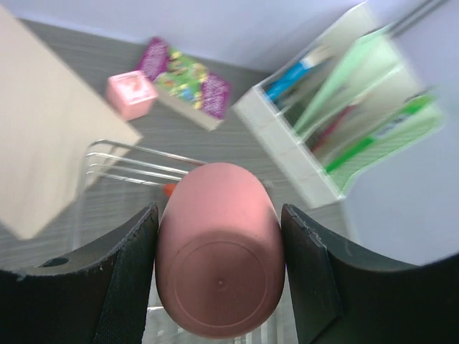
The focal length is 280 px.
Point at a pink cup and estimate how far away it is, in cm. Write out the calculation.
Location: (220, 265)
Endpoints: (157, 250), (282, 250)
Span in the image = 282 − 157 = 125 px
True span ≈ 5.3 cm
Depth = focal length × true span / span in the image = 280 × 5.3 / 125 = 11.9 cm
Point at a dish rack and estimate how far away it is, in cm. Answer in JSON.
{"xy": [131, 179], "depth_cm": 48.4}
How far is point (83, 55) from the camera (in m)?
0.51
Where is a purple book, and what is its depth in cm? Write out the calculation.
Location: (177, 73)
Endpoints: (144, 53), (227, 105)
Span in the image = √((227 − 144)² + (105 − 53)²) = 98 px
True span ≈ 19.8 cm
Depth = focal length × true span / span in the image = 280 × 19.8 / 98 = 56.6 cm
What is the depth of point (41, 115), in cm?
43.2
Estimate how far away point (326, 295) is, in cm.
8.3
